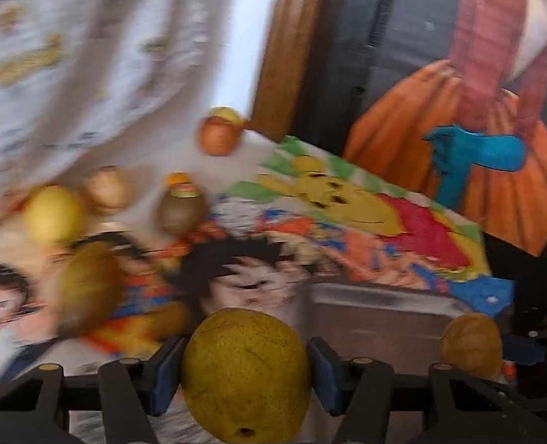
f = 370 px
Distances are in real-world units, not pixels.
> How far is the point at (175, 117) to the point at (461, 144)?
61.4 cm
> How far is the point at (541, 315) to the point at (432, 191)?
53.9 cm
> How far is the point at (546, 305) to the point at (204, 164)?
100.7 cm
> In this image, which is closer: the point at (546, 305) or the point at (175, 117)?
the point at (175, 117)
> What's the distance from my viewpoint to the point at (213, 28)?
52.8 cm
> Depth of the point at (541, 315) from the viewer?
85.0 cm
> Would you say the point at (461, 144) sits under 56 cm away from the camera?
no
